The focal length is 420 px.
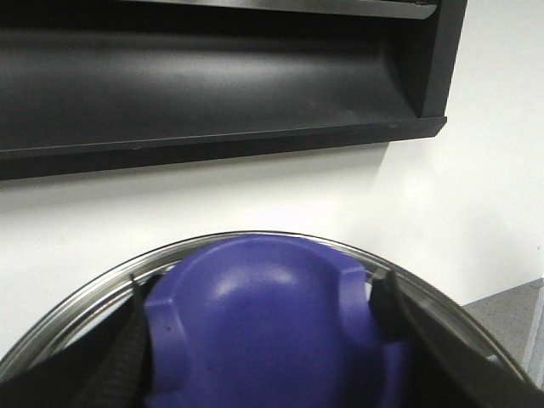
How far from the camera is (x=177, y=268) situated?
0.318 ft

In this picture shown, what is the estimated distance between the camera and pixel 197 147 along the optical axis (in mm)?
340

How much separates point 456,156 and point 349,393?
553mm

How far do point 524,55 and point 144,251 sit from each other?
0.554 m

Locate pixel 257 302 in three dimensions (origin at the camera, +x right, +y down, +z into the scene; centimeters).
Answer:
(-0.3, 2.8, 9.8)

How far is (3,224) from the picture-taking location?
35.2 cm

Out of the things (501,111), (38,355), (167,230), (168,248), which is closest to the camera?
(38,355)

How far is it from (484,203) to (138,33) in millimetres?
542

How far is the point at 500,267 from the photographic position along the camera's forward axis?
27.39 inches

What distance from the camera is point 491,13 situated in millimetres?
528

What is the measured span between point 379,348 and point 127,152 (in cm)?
27.2

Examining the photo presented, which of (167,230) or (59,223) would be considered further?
(167,230)

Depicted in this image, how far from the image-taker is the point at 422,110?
43.3cm

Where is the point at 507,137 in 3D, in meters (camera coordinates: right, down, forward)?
(0.342, -0.070, 0.612)

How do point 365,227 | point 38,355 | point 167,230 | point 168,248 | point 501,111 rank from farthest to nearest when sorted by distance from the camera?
point 501,111 > point 365,227 > point 167,230 > point 168,248 > point 38,355

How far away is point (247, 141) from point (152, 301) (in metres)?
0.280

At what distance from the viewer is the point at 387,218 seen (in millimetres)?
554

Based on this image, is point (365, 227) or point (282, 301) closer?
point (282, 301)

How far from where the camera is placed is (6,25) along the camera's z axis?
29.3cm

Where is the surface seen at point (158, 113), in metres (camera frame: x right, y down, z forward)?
(-0.092, -0.058, 0.337)

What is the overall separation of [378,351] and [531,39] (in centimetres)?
63.5

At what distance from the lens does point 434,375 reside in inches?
2.80

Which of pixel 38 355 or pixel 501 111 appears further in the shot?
pixel 501 111
